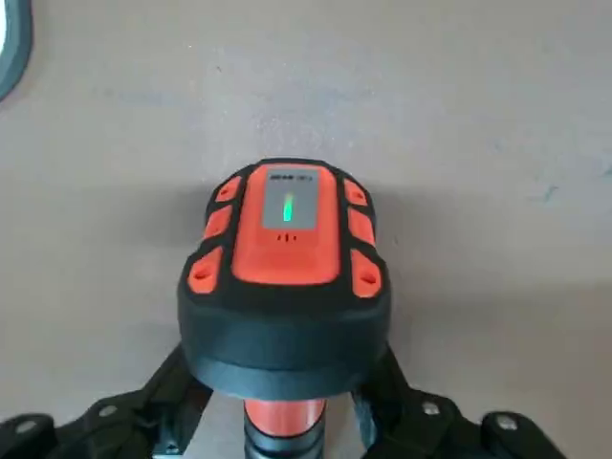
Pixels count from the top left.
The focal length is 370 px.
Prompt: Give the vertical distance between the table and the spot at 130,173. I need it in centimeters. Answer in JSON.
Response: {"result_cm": 0.0}

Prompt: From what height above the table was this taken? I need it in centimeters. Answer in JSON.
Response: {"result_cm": 18.9}

